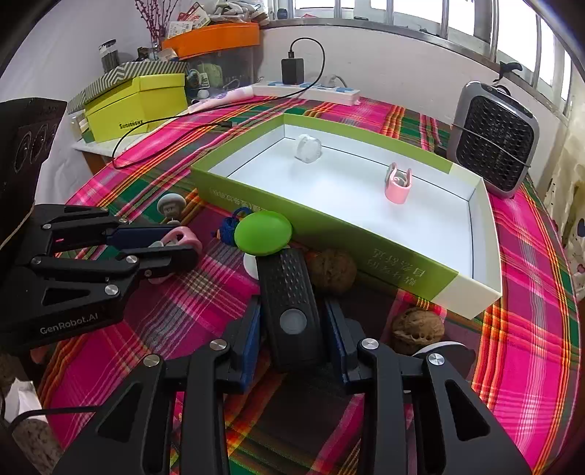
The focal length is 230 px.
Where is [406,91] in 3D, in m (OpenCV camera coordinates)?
(0.293, -0.390, 0.416)

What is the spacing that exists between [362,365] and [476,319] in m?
0.112

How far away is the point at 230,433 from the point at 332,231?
0.127 meters

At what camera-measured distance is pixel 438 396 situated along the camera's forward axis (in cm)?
4.6

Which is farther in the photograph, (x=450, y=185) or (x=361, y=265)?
(x=450, y=185)

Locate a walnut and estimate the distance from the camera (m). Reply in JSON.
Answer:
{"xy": [333, 270], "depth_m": 0.121}

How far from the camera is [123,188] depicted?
0.734 ft

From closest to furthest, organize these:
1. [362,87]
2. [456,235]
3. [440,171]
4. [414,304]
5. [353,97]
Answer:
[414,304]
[456,235]
[440,171]
[353,97]
[362,87]

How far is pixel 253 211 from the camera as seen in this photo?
0.519 feet

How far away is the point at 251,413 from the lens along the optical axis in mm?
90

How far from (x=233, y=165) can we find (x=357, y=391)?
0.210 metres

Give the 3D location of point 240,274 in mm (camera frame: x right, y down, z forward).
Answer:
(-33, 19, 143)

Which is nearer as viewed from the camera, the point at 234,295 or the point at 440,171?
the point at 234,295

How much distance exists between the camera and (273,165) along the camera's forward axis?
0.728 ft

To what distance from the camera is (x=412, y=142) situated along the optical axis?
27.3 cm

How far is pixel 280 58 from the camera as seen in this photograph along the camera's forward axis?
19.63 inches

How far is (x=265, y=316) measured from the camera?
10.4cm

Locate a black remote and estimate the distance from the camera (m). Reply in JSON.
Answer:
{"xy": [291, 303], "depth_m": 0.105}

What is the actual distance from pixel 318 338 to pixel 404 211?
0.446ft
